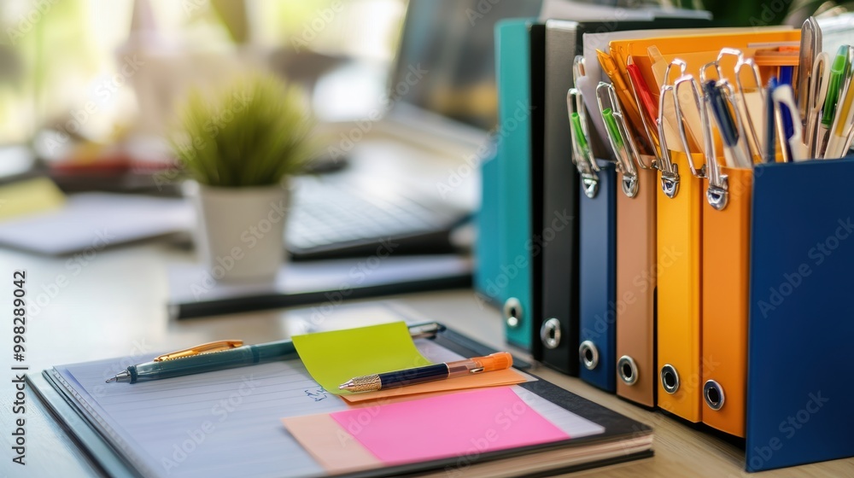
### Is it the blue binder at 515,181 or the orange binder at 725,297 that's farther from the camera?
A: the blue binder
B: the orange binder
A: the blue binder

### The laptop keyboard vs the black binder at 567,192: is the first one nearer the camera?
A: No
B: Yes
A: No

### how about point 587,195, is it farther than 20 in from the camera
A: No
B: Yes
B: Yes

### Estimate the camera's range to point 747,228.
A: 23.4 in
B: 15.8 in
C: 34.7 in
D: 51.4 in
C: 34.7 in

